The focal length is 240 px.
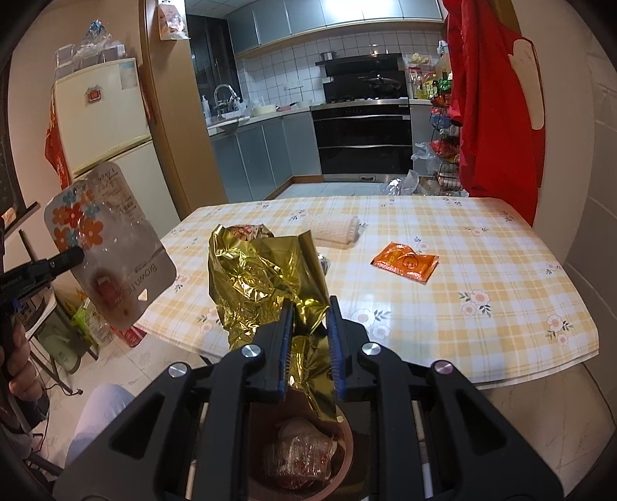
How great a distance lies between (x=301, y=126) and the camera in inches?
81.98

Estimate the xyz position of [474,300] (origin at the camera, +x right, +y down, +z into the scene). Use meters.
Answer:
(0.280, 0.091, 0.325)

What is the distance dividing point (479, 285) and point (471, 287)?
2.0 centimetres

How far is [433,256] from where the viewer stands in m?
0.429

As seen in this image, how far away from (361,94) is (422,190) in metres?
1.329

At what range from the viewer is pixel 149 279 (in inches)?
8.49

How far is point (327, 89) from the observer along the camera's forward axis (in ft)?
7.068

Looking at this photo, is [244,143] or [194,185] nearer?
[194,185]

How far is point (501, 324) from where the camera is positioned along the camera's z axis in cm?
27.0

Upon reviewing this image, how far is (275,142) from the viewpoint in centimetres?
207.1

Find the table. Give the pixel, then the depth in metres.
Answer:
[501,270], 0.360 metres

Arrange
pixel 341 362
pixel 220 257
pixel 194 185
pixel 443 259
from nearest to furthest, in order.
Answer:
pixel 341 362 < pixel 220 257 < pixel 443 259 < pixel 194 185

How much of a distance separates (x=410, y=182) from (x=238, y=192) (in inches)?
48.84

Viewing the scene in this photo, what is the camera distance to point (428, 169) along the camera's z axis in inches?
59.08

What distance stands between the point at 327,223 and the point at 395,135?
1744 millimetres

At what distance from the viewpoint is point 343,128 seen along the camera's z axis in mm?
1977

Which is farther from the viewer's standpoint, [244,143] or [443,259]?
[244,143]

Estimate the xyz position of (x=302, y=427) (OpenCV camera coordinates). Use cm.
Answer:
(-1.7, 41.1, 42.4)
